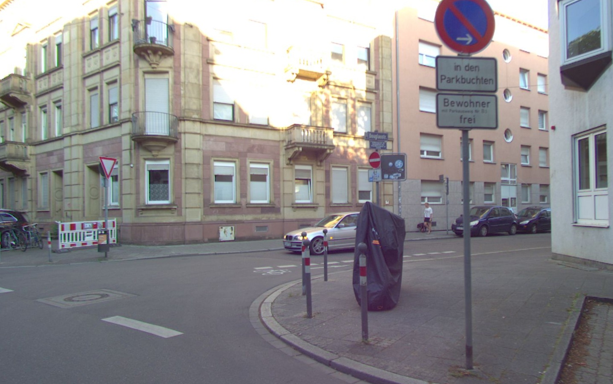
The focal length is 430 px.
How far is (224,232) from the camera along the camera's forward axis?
18.6 meters

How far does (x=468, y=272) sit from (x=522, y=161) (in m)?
24.2

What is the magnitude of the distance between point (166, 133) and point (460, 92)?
1606 centimetres

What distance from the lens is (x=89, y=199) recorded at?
2072cm

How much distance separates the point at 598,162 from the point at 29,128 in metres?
26.7

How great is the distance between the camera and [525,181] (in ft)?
97.6

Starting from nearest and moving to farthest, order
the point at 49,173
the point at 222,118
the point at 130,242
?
the point at 130,242
the point at 222,118
the point at 49,173

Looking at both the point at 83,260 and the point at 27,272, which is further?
the point at 83,260

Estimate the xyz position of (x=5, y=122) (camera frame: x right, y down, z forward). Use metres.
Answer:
(-18.47, -4.15, 27.17)

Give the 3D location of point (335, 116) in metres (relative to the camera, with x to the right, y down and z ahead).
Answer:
(1.54, -3.81, 22.20)

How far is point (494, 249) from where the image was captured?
1555cm

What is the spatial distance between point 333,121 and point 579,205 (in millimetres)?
13858

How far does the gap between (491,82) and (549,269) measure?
6.71 m

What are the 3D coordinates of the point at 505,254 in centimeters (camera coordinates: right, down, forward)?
(625, 190, 1304)

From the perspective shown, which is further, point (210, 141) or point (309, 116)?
point (309, 116)

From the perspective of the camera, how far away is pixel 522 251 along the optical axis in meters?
13.8

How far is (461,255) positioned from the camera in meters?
13.9

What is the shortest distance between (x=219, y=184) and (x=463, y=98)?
1625cm

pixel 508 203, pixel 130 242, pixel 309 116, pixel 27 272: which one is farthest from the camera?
pixel 508 203

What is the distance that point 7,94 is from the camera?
24.0 m

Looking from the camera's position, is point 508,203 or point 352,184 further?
point 508,203

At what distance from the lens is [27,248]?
1762 centimetres

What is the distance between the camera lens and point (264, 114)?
66.2 ft
